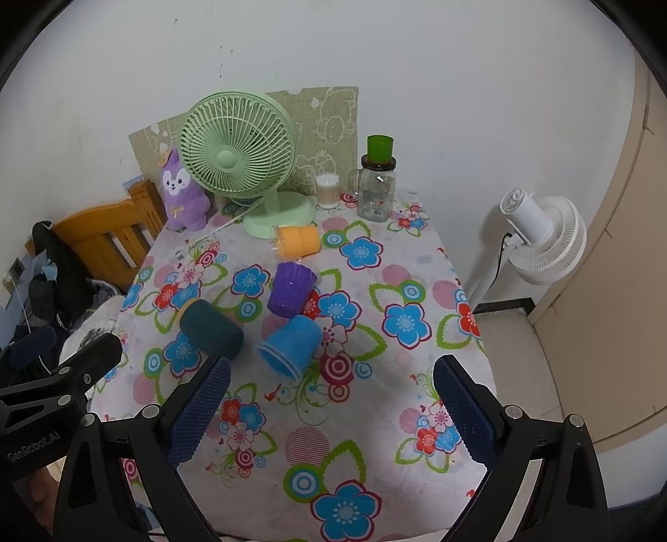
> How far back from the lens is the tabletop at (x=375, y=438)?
Maybe 287 millimeters.
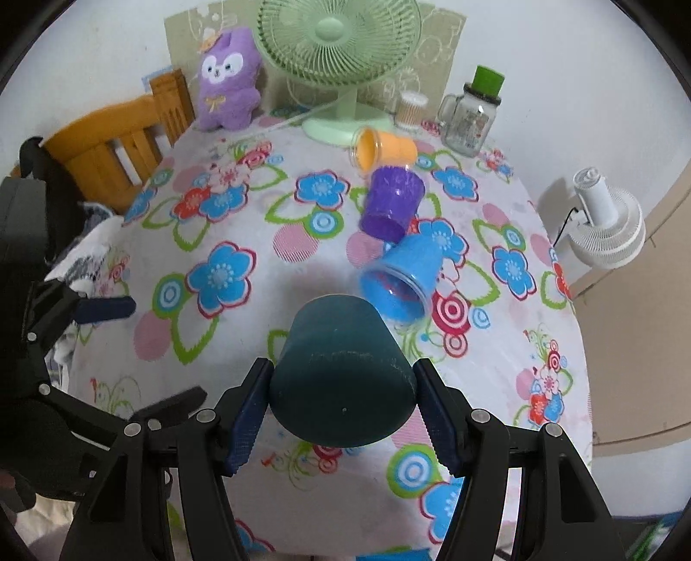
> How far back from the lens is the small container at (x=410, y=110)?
Maybe 411 millimeters.
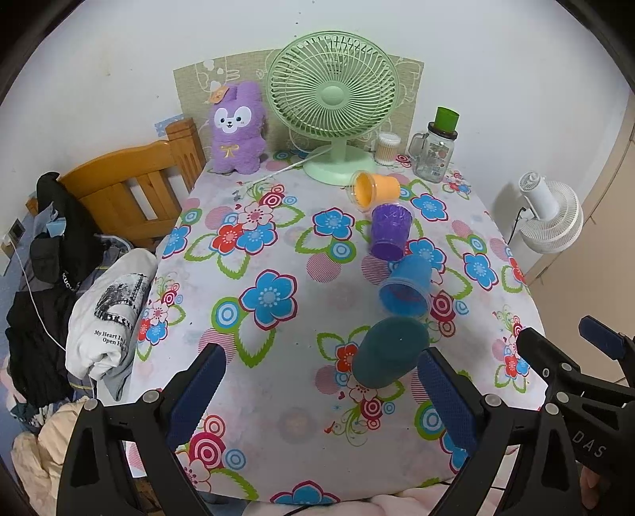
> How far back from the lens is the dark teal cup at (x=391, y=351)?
Maybe 199 millimeters.
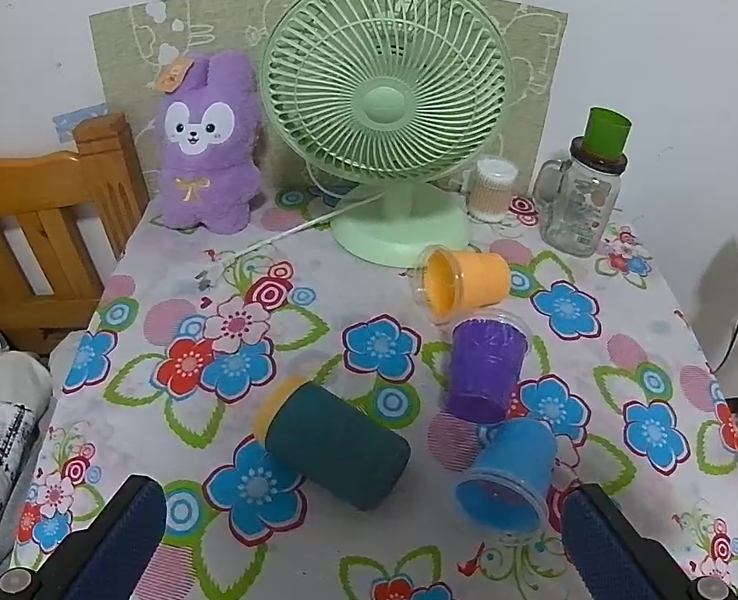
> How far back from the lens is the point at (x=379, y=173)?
Maybe 451 millimeters.
